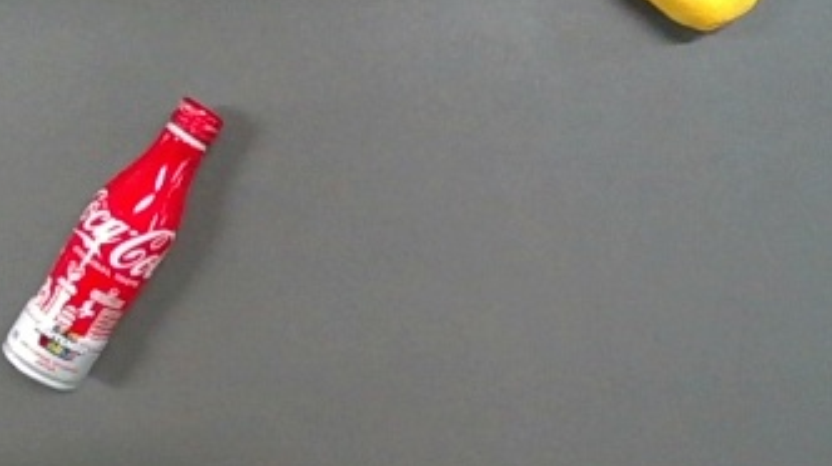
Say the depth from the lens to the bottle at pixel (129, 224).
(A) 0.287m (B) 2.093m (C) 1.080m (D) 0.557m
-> (D)
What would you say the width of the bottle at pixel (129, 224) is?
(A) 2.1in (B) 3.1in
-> (A)
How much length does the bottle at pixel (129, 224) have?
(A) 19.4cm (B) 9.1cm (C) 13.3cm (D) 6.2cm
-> (A)
